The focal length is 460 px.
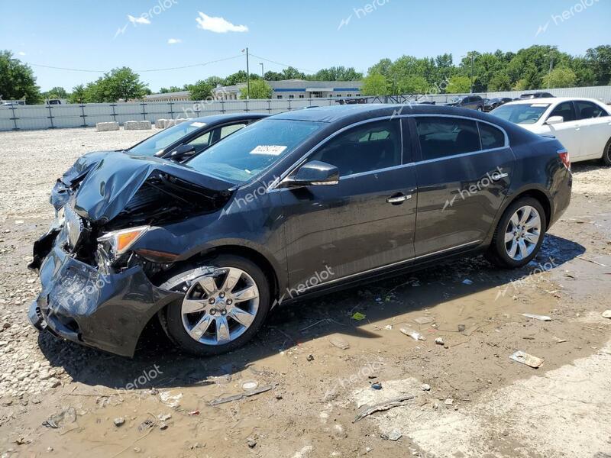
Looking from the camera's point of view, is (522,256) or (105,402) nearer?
(105,402)

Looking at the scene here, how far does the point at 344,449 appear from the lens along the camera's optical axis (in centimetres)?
253

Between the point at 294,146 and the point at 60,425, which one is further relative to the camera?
the point at 294,146

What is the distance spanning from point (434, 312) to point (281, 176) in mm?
1904

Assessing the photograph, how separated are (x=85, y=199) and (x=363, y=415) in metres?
2.51

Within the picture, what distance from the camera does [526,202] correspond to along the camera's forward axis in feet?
16.1

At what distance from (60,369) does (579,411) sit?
3.46 m

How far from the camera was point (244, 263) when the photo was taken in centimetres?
337

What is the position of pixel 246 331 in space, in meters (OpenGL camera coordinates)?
(-0.45, -0.77, -3.50)

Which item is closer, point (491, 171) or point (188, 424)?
point (188, 424)

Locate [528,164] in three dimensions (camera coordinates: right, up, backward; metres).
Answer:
(2.31, 0.67, -4.83)

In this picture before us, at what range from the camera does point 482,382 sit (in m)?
3.13

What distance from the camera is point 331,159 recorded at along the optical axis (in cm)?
380

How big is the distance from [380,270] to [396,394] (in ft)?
4.18

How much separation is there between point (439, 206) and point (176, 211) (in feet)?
7.74

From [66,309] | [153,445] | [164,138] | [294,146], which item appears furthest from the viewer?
[164,138]

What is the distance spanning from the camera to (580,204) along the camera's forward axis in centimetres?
799

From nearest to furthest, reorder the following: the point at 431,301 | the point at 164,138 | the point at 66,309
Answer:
1. the point at 66,309
2. the point at 431,301
3. the point at 164,138

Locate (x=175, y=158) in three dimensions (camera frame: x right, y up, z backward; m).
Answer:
(-1.74, 0.94, -6.21)

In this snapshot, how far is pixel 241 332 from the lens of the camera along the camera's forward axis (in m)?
3.49

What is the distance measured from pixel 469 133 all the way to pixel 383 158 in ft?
3.75

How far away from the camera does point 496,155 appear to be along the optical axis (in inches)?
183

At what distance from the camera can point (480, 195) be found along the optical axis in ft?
14.8
